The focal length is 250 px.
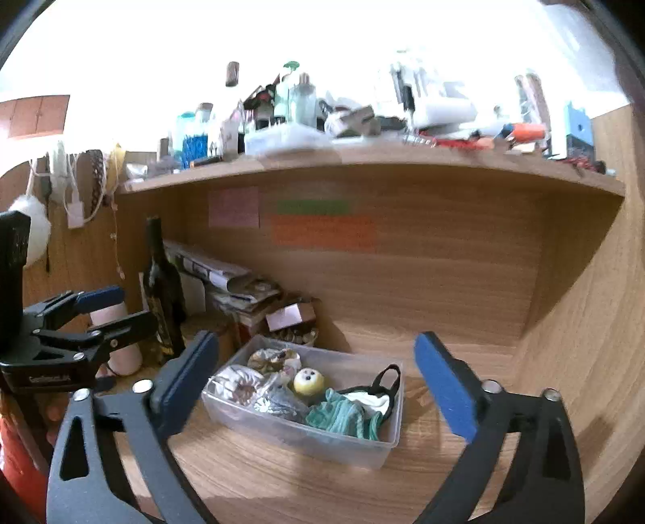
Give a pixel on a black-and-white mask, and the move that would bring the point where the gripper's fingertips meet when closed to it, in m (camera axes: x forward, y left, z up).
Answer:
(379, 397), offset (0.183, -0.087, -0.149)

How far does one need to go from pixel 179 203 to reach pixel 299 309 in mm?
401

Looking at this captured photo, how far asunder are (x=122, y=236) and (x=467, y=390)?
559mm

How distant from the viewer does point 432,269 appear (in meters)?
0.394

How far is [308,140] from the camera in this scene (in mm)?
194

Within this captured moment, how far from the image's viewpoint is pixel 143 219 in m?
0.436

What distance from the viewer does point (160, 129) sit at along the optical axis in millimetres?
558

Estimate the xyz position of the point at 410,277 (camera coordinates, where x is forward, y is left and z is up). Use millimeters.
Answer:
(412, -162, -17)

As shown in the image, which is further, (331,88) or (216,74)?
(216,74)

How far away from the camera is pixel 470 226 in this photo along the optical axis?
13.76 inches

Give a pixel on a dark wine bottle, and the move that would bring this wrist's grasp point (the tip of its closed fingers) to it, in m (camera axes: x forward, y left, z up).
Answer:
[163, 294], offset (0.220, 0.254, -0.009)

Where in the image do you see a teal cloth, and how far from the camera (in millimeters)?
(342, 415), 261 millimeters

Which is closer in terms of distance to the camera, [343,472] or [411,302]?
[343,472]

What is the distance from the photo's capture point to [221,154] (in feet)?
0.777

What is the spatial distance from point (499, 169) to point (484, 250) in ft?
0.812

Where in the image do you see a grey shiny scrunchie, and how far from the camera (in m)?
(281, 403), 0.274 m

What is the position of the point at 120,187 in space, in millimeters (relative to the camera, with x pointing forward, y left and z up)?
(330, 357, 145)

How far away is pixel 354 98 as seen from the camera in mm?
370

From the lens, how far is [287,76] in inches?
12.81

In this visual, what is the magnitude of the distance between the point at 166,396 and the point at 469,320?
46.3cm

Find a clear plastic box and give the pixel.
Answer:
(375, 448)

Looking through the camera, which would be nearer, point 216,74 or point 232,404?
point 232,404
